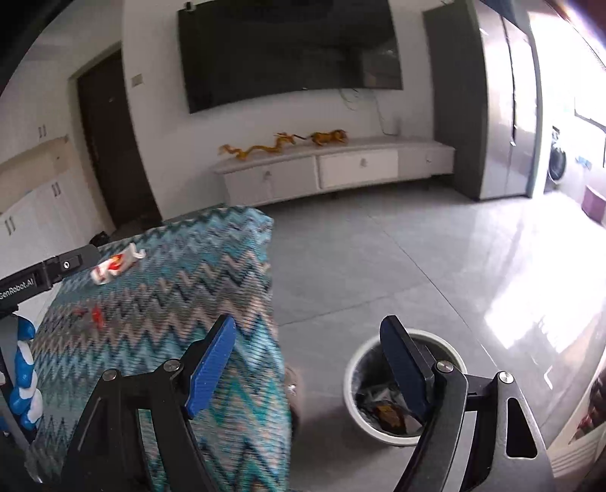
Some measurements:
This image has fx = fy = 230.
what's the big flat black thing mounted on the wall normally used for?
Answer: it's a tv, used for watching shows and movies.
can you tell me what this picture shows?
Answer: a robot's open gripper in a living room with a zigzag-patterned cloth on the left, a round bin on the grey tiled floor, and a low white cabinet under a wall-mounted tv.
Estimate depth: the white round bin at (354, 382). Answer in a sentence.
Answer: The camera is 39.6 centimeters from the white round bin at (354, 382).
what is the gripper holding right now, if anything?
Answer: nothing, it's empty
